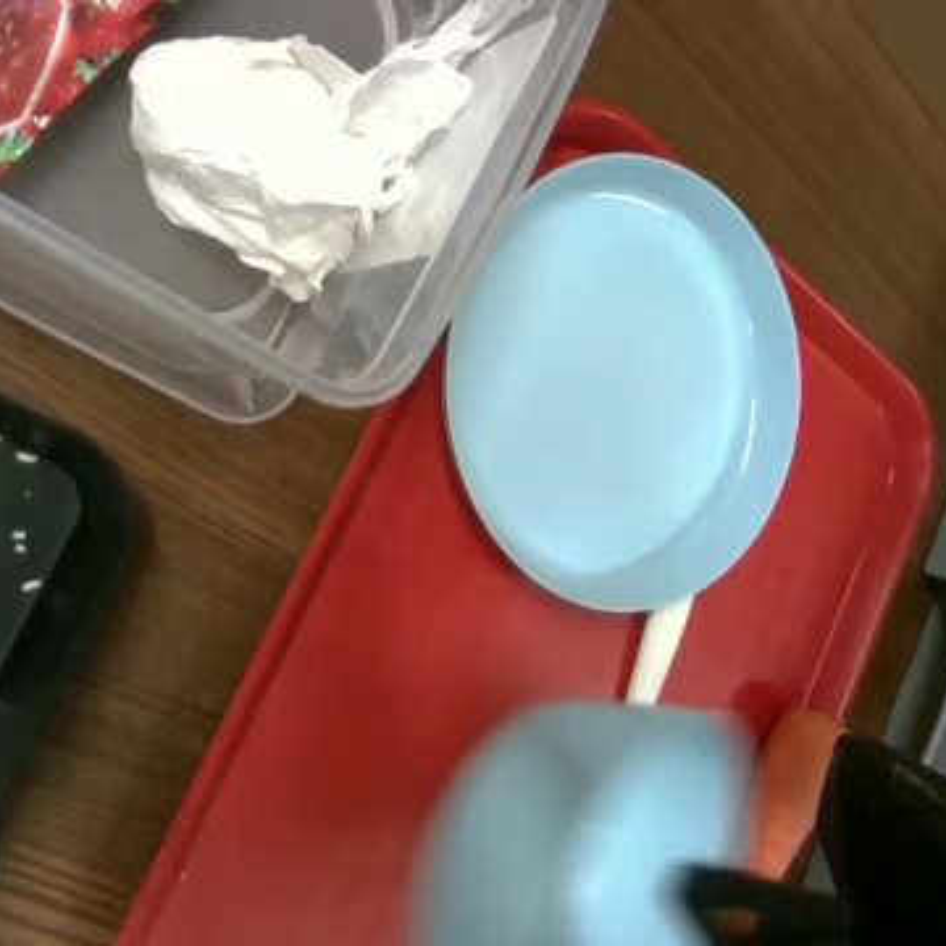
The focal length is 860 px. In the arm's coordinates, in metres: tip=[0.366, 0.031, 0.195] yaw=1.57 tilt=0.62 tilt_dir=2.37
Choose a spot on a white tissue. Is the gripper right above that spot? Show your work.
White tissue: pixel (282, 140)
Going straight down, the gripper lands at: (130, 559)
Gap right in the image ≈ 0.033 m
Gap up in the image ≈ 0.124 m
Image right, in the arm's axes = (cos(yaw), sin(yaw)) = (cos(1.57), sin(1.57)) = (0.001, 1.000)
Image up, in the arm's axes = (-sin(yaw), cos(yaw)) = (-1.000, 0.001)
Move = gap right × image right + gap up × image up = 0.033 × (0.001, 1.000) + 0.124 × (-1.000, 0.001) = (-0.124, 0.033) m
Target = tip + move = (0.366, 0.031) + (-0.124, 0.033) = (0.242, 0.064) m
Distance to move = √((-0.124)² + 0.033²) = 0.128 m
Lined up (within 0.02 m)? 0.128 ≥ 0.02, so no
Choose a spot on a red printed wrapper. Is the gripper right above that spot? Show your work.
Red printed wrapper: pixel (40, 43)
Going straight down, the gripper lands at: (130, 559)
Gap right in the image ≈ -0.029 m
Gap up in the image ≈ 0.154 m
Image right, in the arm's axes = (cos(yaw), sin(yaw)) = (cos(1.57), sin(1.57)) = (0.001, 1.000)
Image up, in the arm's axes = (-sin(yaw), cos(yaw)) = (-1.000, 0.001)
Move = gap right × image right + gap up × image up = -0.029 × (0.001, 1.000) + 0.154 × (-1.000, 0.001) = (-0.154, -0.029) m
Target = tip + move = (0.366, 0.031) + (-0.154, -0.029) = (0.212, 0.002) m
Distance to move = √((-0.154)² + (-0.029)²) = 0.157 m
Lined up (within 0.02 m)? 0.157 ≥ 0.02, so no
